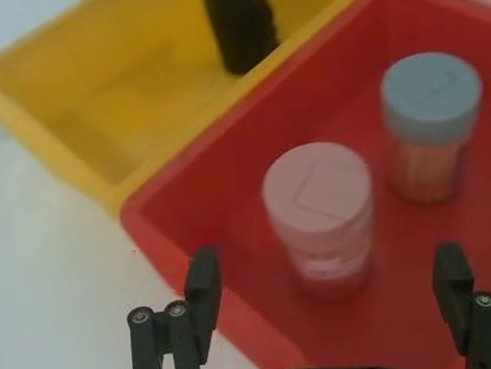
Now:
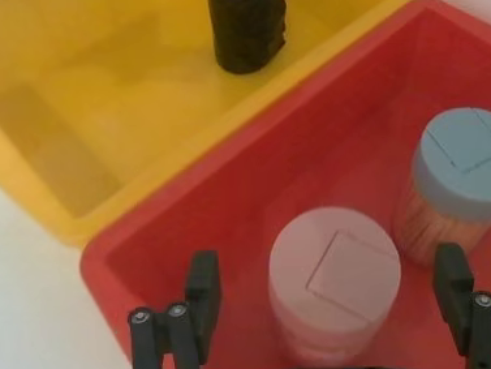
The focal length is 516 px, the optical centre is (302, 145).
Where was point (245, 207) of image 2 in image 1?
[255, 174]
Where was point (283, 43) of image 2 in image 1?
[277, 43]
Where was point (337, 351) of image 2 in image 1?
[331, 256]
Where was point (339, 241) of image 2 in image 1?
[319, 166]
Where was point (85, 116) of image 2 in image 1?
[119, 128]
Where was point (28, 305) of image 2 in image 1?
[88, 278]
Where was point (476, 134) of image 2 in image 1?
[428, 72]
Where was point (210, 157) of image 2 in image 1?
[215, 126]
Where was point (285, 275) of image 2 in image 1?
[278, 196]
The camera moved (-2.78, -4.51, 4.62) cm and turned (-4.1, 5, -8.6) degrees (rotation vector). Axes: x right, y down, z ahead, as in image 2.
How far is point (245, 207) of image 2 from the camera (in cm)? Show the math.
In image 1: (255, 174)
Lens distortion: small
With the camera's turn undone = (255, 174) rotated by (4.1, -5, 8.6) degrees = (208, 126)
Parallax in y = 126 - 207 = -81 px
Pixels from centre = 126 - 145 = -19 px
Depth = (focal length × move down - pixels from centre × move ahead) / parallax = (516 × (-4.51) - (-19) × 4.62) / (-81) = (-2327.16 - (-87.78)) / (-81) = -2239.38 / (-81) = 27.6 cm
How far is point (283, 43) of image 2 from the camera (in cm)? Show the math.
In image 1: (277, 43)
Lens distortion: small
With the camera's turn undone = (277, 43) rotated by (4.1, -5, 8.6) degrees = (250, -3)
Parallax in y = -3 - 43 = -46 px
Pixels from centre = -3 - 145 = -148 px
Depth = (focal length × move down - pixels from centre × move ahead) / parallax = (516 × (-4.51) - (-148) × 4.62) / (-46) = (-2327.16 - (-683.76)) / (-46) = -1643.4 / (-46) = 35.7 cm
